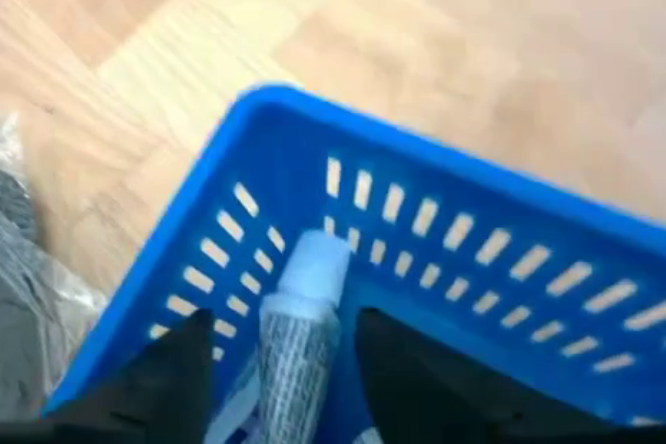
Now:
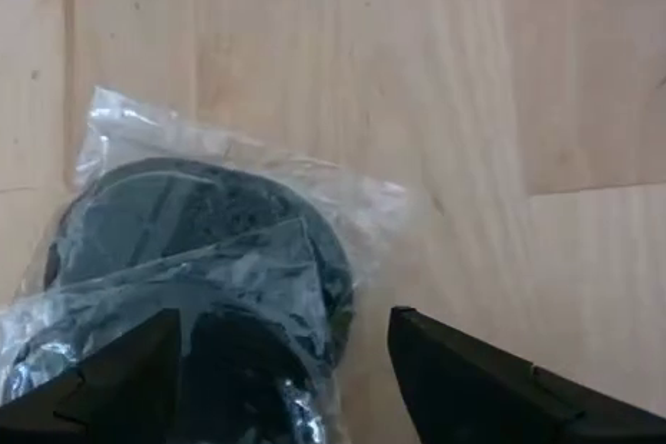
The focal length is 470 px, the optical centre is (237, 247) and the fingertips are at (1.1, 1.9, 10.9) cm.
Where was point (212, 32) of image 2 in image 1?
out of view
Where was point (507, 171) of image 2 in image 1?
[73, 65]
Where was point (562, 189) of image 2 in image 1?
[106, 55]
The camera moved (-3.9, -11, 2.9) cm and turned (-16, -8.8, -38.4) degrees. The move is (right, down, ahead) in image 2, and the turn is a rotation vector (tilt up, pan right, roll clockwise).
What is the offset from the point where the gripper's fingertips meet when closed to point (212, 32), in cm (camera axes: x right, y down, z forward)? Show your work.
Same point in image 1: out of view, so can't triangulate
Depth by eye: about 15.5 cm
Right of the camera = (x - centre x) * depth / focal length = (212 - 237) * 15.5 / 470 = -0.8 cm
Down from the camera = (y - centre y) * depth / focal length = (32 - 247) * 15.5 / 470 = -7.1 cm
Offset = (right, down, depth) - fingertips = (-0.8, -7.1, 15.5) - (1.1, 1.9, 10.9) = (-1.9, -9.0, 4.6) cm
If I closed now, would that point be between the fingertips? no
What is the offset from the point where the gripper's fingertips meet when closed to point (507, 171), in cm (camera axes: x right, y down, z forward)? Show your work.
Same point in image 1: (73, 65)
Lens distortion: small
With the camera's turn undone = (73, 65) rotated by (16, 8.8, 38.4) degrees = (340, -148)
Shift in y = -148 - 171 = -319 px
Pixels from centre = -148 - 247 = -395 px
Depth = (focal length * move down - pixels from centre * move ahead) / shift = (470 * (-11) - (-395) * 2.9) / (-319) = (-5170 - (-1145.5)) / (-319) = -4024.5 / (-319) = 12.6 cm
Right of the camera = (x - centre x) * depth / focal length = (507 - 237) * 12.6 / 470 = 7.2 cm
Down from the camera = (y - centre y) * depth / focal length = (171 - 247) * 12.6 / 470 = -2.0 cm
Offset = (right, down, depth) - fingertips = (7.2, -2.0, 12.6) - (1.1, 1.9, 10.9) = (6.1, -3.9, 1.7) cm
If I closed now, would that point be between the fingertips? no
